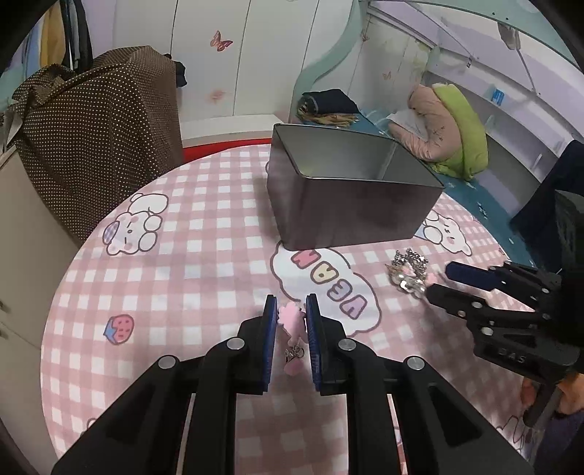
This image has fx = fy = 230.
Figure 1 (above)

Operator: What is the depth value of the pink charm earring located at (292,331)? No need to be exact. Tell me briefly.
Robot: Roughly 12 cm.
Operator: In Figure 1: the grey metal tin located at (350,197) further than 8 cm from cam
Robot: yep
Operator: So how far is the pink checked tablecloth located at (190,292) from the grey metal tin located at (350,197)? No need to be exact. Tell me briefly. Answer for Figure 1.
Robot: Best guess: 13 cm.
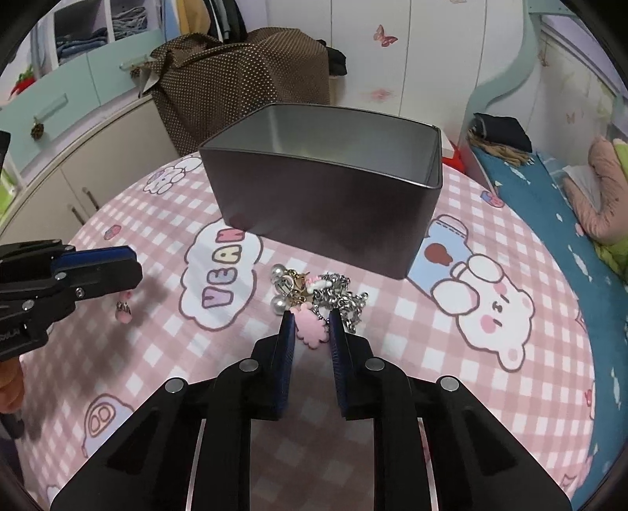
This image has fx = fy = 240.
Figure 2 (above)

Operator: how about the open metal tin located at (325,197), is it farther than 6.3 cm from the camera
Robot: yep
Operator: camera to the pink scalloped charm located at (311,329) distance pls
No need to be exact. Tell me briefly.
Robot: I'd say 13 cm.
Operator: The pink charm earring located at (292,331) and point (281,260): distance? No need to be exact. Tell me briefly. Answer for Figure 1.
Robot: Roughly 7 cm.
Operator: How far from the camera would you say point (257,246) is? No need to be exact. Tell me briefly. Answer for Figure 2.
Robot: 17 cm from the camera.
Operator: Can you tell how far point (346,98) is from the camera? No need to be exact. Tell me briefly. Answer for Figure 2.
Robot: I'd estimate 116 cm.
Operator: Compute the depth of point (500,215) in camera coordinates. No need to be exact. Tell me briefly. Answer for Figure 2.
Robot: Looks like 18 cm.
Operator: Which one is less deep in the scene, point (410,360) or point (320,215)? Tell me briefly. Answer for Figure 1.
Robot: Point (410,360).
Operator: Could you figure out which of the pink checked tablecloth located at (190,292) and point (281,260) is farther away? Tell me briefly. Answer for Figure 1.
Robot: Point (281,260) is farther.
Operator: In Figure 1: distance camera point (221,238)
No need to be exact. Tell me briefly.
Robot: I'd estimate 18 cm.
